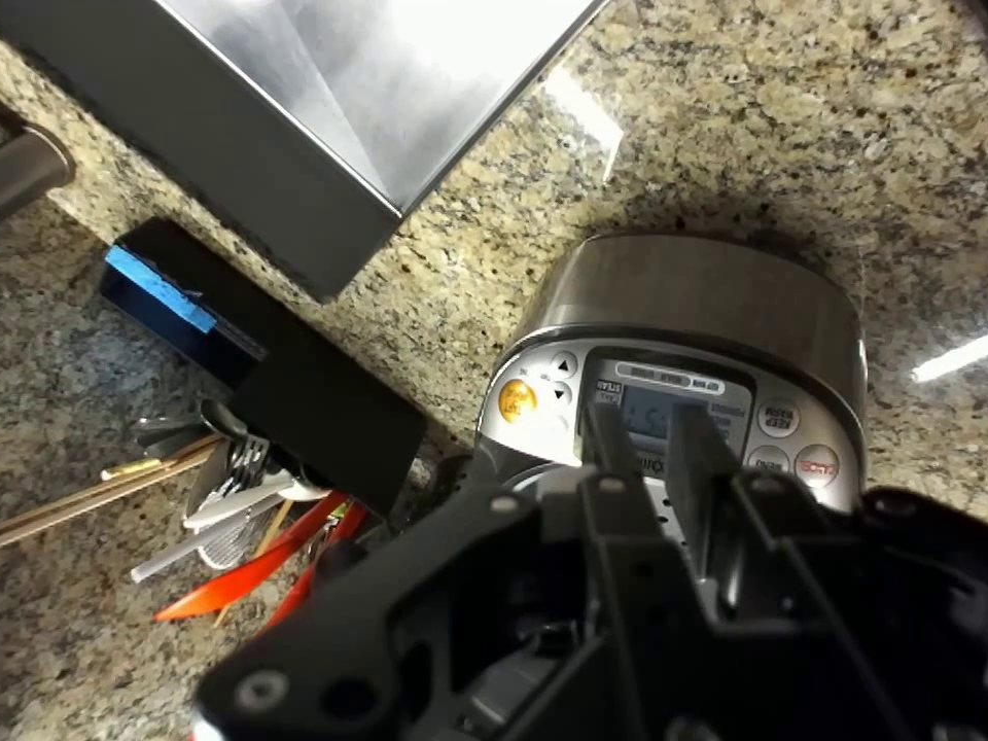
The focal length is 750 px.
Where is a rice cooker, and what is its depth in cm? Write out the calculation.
Location: (677, 317)
Edges: (515, 336), (863, 436)
Span in the image = √((863 - 515)² + (436 - 336)²) = 362 px
Actual span ≈ 18.8 cm
Distance = focal length × actual span / span in the image = 750 × 18.8 / 362 = 39.0 cm
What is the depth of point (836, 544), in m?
0.109
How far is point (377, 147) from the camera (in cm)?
71.9
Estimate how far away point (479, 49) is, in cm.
62.1
